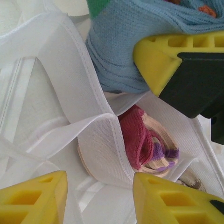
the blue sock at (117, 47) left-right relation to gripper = right
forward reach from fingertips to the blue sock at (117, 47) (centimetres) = 6
